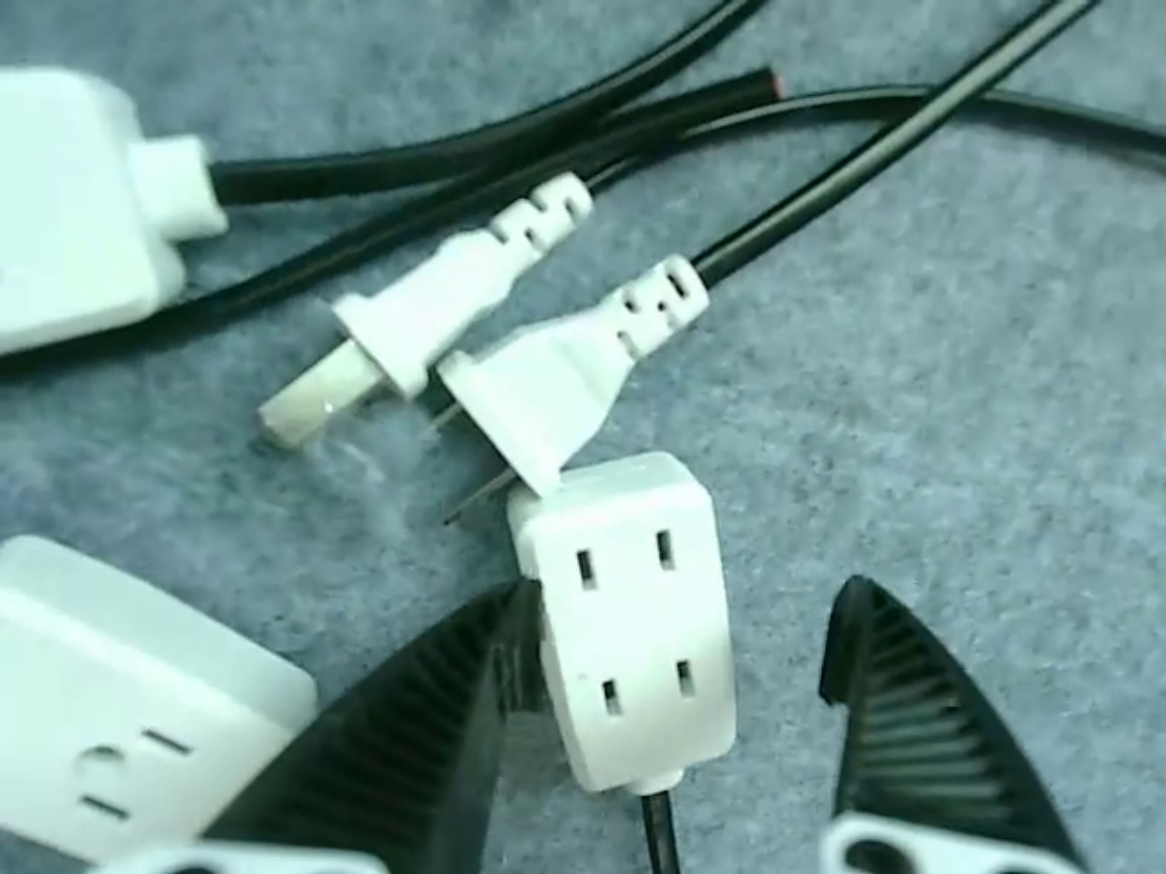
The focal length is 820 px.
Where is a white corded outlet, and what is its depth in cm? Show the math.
Location: (66, 190)
Edges: (113, 86), (113, 326)
Apparent size = 326 - 86 = 240 px
Physical size ~ 2.6 cm
Depth = focal length * physical size / apparent size = 820 * 2.6 / 240 = 8.9 cm
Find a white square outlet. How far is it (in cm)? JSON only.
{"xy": [128, 701], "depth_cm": 9.8}
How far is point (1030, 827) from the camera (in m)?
0.078
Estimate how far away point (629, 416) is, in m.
0.131
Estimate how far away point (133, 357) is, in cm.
10.9
